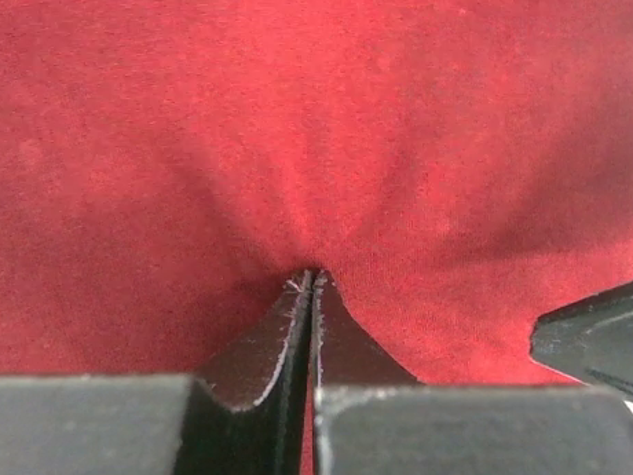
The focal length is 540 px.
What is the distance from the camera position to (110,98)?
0.373ft

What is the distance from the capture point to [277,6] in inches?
4.65

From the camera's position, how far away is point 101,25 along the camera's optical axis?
0.360 ft

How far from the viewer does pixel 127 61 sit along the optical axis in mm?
112

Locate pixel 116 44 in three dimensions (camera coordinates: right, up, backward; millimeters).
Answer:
(-42, 40, -111)

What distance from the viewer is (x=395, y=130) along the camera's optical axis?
13.5cm

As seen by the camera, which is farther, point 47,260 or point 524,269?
point 524,269

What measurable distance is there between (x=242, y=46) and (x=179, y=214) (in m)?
0.041

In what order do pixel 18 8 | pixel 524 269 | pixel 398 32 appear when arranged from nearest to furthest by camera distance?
1. pixel 18 8
2. pixel 398 32
3. pixel 524 269

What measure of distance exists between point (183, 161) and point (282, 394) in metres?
0.067

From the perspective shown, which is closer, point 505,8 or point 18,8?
point 18,8

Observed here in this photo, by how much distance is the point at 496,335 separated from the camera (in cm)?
16.0

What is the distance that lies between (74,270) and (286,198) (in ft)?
0.167

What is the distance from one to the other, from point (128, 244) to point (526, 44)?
0.111 metres

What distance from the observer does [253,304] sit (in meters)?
0.139

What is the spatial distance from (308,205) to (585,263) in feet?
0.275

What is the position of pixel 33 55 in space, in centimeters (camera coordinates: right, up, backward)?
(-5.7, 3.7, -10.9)

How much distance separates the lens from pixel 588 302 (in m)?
0.116

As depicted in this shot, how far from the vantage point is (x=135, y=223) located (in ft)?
0.404

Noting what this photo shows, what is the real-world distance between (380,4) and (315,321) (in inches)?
2.97

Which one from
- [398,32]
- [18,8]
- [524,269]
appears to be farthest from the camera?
[524,269]

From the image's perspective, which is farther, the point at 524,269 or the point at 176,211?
the point at 524,269

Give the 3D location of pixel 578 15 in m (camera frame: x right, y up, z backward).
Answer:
(0.070, 0.059, -0.137)
